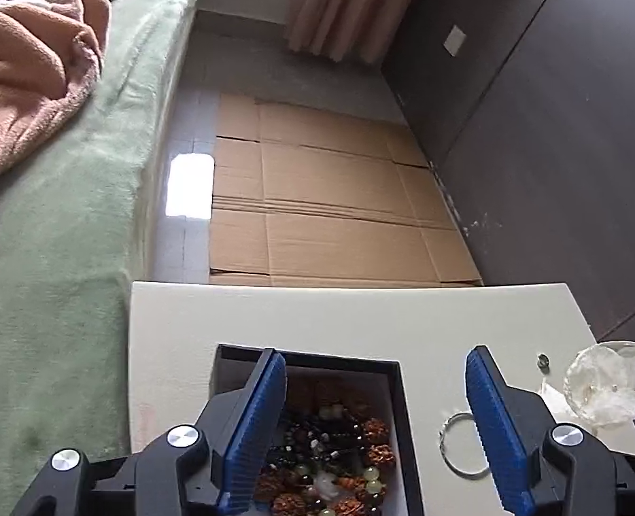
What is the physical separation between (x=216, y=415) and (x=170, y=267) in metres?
0.779

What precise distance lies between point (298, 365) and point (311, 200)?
34.30 inches

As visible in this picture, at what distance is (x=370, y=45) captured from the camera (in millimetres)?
1543

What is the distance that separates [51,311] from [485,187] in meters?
1.075

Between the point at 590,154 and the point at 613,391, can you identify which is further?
the point at 590,154

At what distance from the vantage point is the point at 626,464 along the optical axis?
6.3cm

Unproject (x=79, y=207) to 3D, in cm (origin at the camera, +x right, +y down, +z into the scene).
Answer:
(-19.9, -4.0, 30.6)

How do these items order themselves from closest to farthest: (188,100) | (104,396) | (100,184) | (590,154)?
(104,396), (100,184), (590,154), (188,100)

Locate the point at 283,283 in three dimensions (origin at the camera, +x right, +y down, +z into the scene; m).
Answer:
(-0.073, 0.054, 0.881)

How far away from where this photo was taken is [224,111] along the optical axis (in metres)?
1.194

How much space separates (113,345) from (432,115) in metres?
1.318

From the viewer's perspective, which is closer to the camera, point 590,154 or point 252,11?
point 590,154

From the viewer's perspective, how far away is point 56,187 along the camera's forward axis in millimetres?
308

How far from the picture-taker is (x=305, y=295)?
12.50 inches

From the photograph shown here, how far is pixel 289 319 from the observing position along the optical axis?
0.986 feet

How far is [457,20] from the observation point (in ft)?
3.925

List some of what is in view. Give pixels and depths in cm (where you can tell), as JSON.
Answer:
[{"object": "green cover", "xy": [102, 196], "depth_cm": 32.5}, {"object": "silver bangle", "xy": [462, 444]}, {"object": "clear plastic bag", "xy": [608, 380]}, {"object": "cream table", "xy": [347, 319], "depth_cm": 31.7}, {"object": "dark open box", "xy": [411, 468], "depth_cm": 20.0}, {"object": "small ring", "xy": [542, 359]}]

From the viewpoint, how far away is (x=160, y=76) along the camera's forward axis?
483mm
